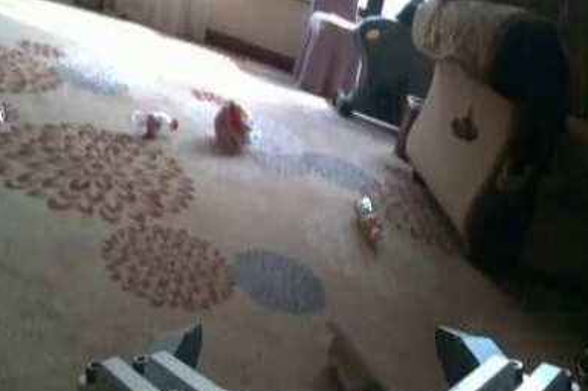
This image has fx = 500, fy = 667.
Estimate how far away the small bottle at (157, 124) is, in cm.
190.9
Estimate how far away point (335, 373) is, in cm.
98.5
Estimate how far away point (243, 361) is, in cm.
92.8
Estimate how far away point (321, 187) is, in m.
1.90
